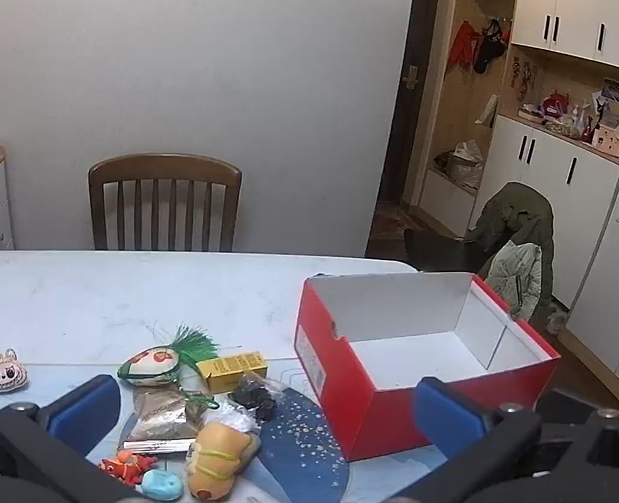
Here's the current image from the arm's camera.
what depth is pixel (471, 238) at 76.4 inches
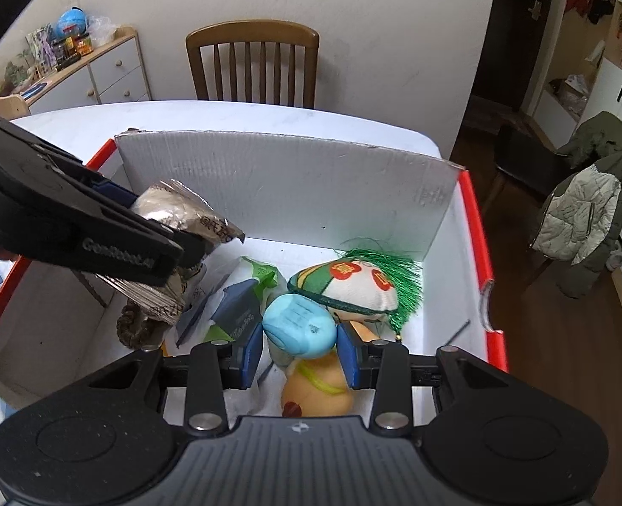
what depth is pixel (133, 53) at 35.7 inches
